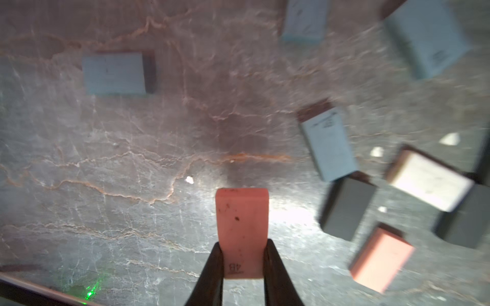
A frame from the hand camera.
object length the pink eraser @ 387,252: 4.6 centimetres.
viewer distance to the white eraser @ 417,174: 11.7 centimetres.
